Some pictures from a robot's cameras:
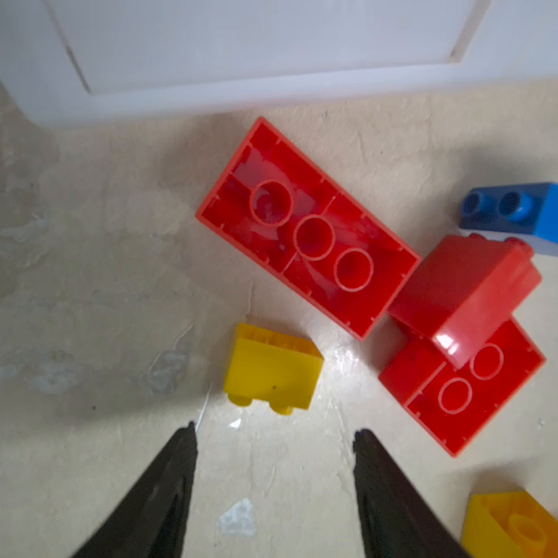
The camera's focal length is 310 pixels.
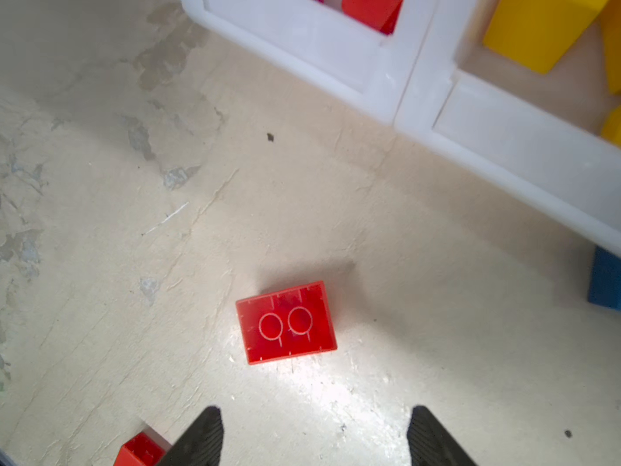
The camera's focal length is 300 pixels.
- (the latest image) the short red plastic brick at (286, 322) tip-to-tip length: 4.8 cm
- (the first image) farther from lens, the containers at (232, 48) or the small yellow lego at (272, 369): the small yellow lego
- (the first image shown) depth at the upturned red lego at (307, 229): 10.0 cm
